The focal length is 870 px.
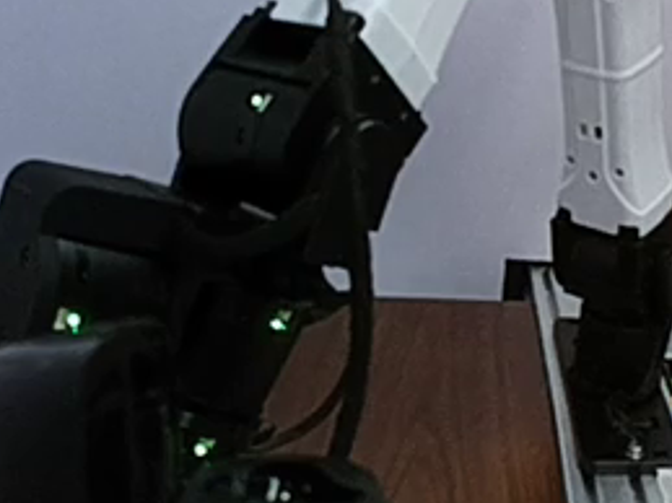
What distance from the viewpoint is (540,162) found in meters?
0.773

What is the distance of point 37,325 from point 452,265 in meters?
0.606

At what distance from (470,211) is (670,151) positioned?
192mm

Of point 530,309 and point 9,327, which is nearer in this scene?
point 9,327

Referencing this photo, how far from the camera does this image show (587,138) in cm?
49.7

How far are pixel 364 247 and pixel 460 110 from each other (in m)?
0.482

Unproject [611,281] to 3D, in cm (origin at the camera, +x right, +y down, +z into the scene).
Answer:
(17.3, 2.1, 53.2)

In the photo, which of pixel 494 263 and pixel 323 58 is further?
pixel 494 263

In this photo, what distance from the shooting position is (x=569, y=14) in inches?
18.08

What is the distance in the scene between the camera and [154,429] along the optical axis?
3.00 inches

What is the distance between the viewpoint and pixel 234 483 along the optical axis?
0.076 metres

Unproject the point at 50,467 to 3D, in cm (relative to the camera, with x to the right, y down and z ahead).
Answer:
(-2.4, 1.9, 7.0)

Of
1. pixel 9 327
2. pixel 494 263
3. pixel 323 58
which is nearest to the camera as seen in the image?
pixel 9 327

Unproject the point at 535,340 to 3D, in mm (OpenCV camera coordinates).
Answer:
(163, 74, 700)

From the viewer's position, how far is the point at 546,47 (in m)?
0.734

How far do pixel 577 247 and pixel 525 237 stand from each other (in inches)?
10.36

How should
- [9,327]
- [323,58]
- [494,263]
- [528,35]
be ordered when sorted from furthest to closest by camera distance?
[494,263] → [528,35] → [323,58] → [9,327]

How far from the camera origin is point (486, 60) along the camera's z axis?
2.437 ft

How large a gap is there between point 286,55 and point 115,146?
52.9cm

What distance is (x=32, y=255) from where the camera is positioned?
0.254 m

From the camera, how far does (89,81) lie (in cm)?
79.4

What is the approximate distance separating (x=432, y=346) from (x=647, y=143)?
0.269 m
